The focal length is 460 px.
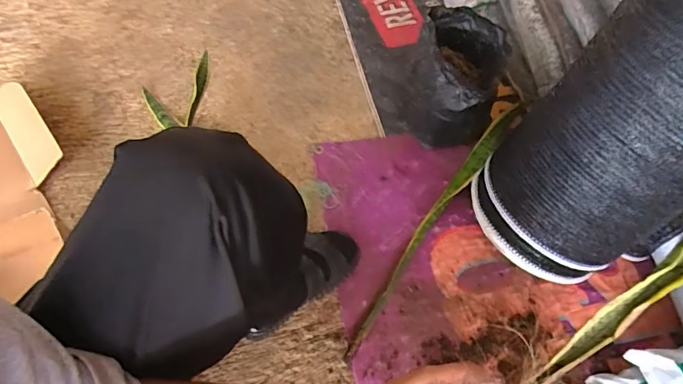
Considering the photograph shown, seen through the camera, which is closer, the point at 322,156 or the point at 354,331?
the point at 354,331

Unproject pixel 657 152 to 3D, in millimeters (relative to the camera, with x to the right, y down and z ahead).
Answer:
(391, -49, 566)

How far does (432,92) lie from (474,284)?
0.346 m

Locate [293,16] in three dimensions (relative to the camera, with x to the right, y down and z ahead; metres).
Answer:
(-0.112, -0.415, 1.077)

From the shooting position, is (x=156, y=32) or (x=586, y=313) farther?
(x=156, y=32)

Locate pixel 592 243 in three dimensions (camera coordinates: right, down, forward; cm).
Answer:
(37.0, 7.5, 67.4)

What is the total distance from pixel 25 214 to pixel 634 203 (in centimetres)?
87.1

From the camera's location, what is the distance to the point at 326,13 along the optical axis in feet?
3.578

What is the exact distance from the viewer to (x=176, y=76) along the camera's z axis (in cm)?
97.2

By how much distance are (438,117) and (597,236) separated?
1.082ft

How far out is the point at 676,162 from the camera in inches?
22.29

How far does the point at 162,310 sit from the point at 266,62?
29.38 inches

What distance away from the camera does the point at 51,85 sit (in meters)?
0.924

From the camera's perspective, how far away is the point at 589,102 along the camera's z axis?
0.601 meters

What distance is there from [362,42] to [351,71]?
0.316 ft

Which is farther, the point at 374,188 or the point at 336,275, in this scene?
the point at 374,188

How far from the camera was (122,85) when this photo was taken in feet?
3.105

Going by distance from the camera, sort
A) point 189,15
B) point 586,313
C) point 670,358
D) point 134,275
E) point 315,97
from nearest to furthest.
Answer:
1. point 134,275
2. point 670,358
3. point 586,313
4. point 315,97
5. point 189,15

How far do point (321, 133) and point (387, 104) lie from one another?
169mm

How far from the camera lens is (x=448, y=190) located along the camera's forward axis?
875mm

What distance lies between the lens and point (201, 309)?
37.7 cm

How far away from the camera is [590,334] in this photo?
0.314m

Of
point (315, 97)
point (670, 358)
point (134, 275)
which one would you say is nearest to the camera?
point (134, 275)
